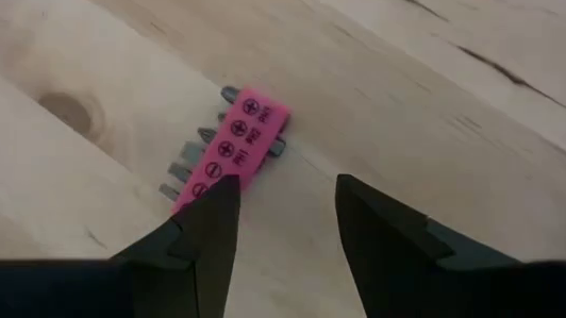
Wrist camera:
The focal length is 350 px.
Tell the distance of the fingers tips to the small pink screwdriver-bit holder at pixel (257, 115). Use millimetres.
Roughly 25 mm.
